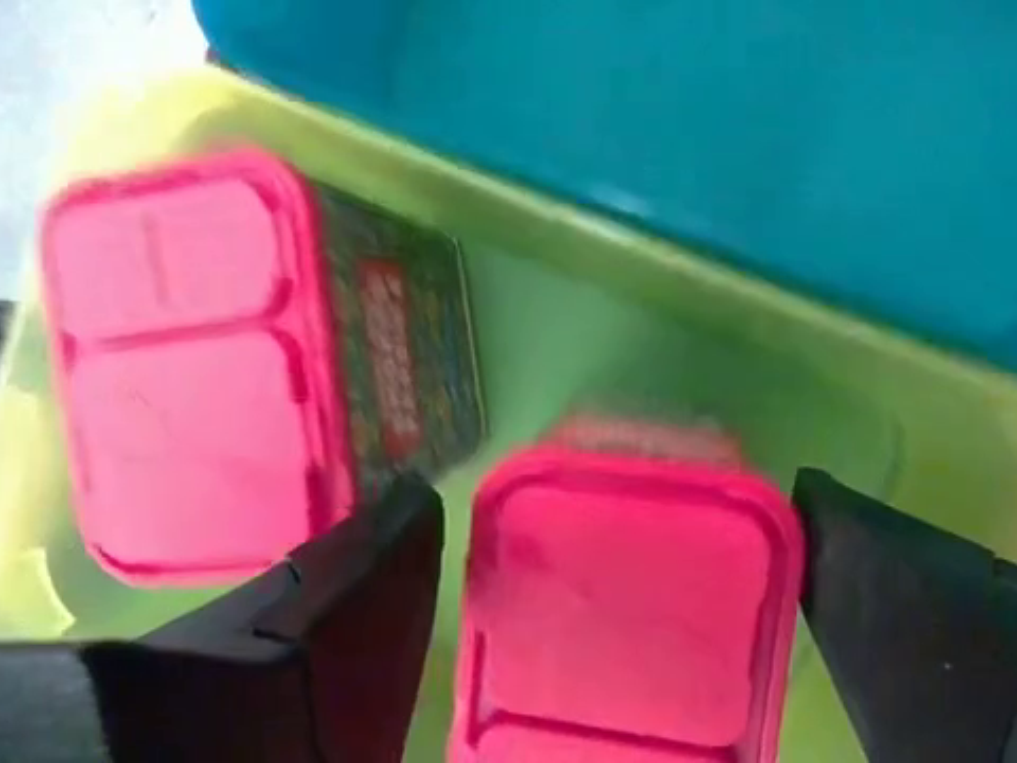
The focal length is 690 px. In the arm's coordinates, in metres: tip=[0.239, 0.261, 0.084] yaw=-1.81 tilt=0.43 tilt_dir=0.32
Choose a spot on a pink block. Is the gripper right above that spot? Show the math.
Pink block: at (630, 605)
Spot straight below the gripper: (612, 509)
Gap right in the image ~ 0.005 m
Gap up in the image ~ -0.009 m
Image right, in the arm's axes = (cos(yaw), sin(yaw)) = (cos(-1.81), sin(-1.81)) = (-0.237, -0.972)
Image up, in the arm's axes = (-sin(yaw), cos(yaw)) = (0.972, -0.237)
Move = gap right * image right + gap up * image up = 0.005 * (-0.237, -0.972) + (-0.009) * (0.972, -0.237) = (-0.010, -0.003) m
Target = tip + move = (0.239, 0.261) + (-0.010, -0.003) = (0.229, 0.258) m
Length of the move = sqrt((-0.010)**2 + (-0.003)**2) = 0.010 m
Lined up (within 0.02 m)? 0.010 < 0.02, so yes
